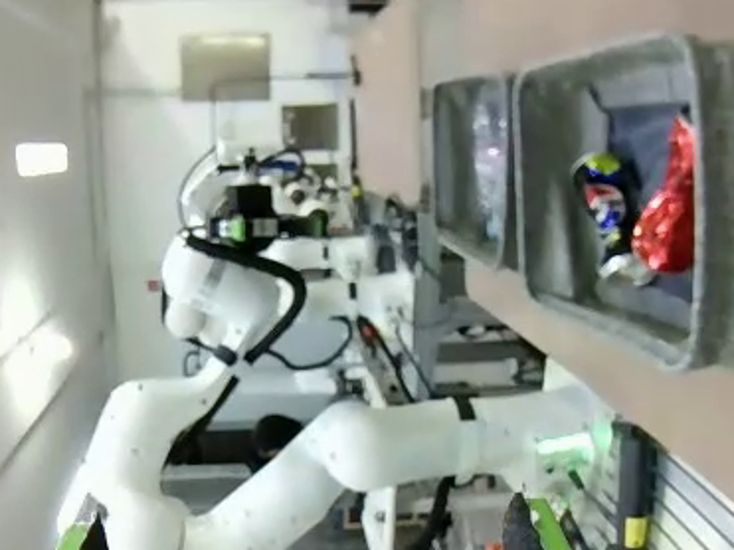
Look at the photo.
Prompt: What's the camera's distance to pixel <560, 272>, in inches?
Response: 27.1 in

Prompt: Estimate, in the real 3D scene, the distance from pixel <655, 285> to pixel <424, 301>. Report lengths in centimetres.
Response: 143.6 cm

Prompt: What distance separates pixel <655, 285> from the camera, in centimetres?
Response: 59.3 cm

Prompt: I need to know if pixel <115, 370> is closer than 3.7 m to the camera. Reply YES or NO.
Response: NO

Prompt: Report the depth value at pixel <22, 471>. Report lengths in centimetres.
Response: 343.2 cm

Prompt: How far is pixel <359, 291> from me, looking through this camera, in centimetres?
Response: 214.1 cm

